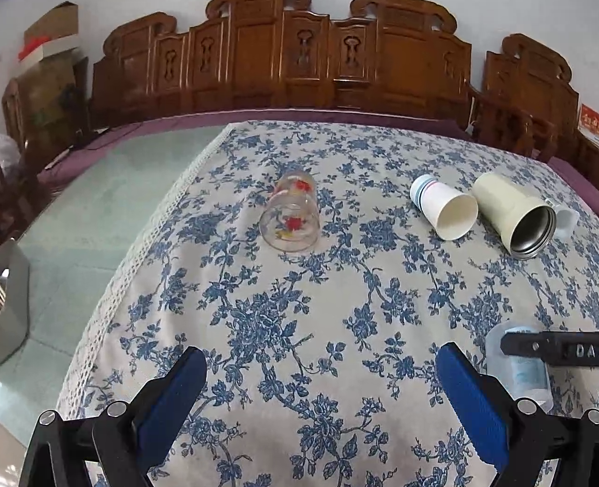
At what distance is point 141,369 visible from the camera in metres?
0.213

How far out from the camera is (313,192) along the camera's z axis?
33.8cm

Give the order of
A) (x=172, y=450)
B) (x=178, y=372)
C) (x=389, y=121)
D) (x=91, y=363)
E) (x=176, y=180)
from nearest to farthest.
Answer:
1. (x=178, y=372)
2. (x=172, y=450)
3. (x=91, y=363)
4. (x=176, y=180)
5. (x=389, y=121)

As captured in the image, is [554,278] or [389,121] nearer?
[554,278]

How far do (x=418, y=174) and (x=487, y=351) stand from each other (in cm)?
36.4

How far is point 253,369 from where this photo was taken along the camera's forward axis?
0.726ft

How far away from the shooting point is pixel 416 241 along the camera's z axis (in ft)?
1.127

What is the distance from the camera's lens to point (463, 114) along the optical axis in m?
1.154

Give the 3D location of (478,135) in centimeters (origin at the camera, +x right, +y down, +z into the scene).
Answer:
(75.7, -48.5, 100.1)

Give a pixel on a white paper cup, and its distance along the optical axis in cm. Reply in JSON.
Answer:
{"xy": [446, 211], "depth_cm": 32.1}

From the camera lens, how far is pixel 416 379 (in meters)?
0.207

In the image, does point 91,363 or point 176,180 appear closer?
point 91,363

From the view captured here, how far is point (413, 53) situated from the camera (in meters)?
1.070

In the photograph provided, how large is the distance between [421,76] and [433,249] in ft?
3.933

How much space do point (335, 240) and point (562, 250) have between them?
40.2 cm

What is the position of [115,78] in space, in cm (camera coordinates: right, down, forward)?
(-110.1, -99.3, 122.3)

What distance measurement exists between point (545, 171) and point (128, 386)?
3.375 ft

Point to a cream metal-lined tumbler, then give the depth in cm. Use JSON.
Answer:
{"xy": [516, 216], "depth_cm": 28.4}

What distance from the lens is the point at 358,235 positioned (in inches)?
13.77
